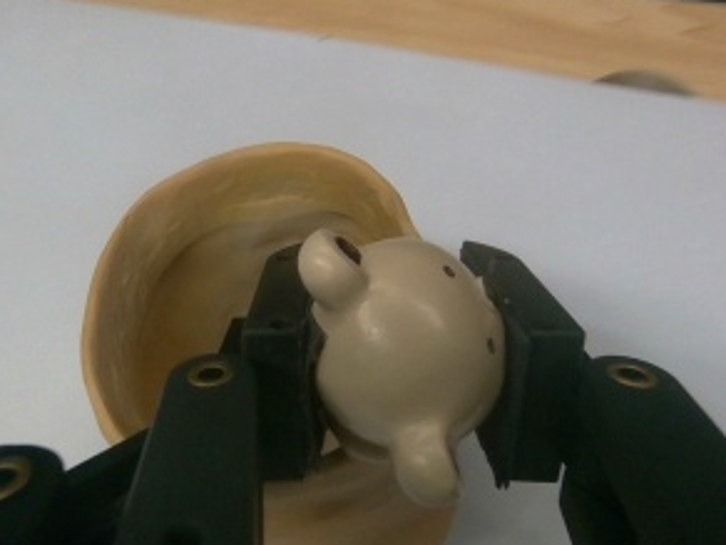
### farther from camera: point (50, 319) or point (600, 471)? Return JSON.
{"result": "point (50, 319)"}

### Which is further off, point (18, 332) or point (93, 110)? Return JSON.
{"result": "point (93, 110)"}

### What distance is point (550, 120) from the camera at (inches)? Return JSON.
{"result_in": 8.9}

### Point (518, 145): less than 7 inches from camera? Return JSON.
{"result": false}

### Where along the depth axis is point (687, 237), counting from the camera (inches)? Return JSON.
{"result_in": 7.5}

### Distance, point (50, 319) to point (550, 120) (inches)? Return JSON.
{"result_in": 8.4}

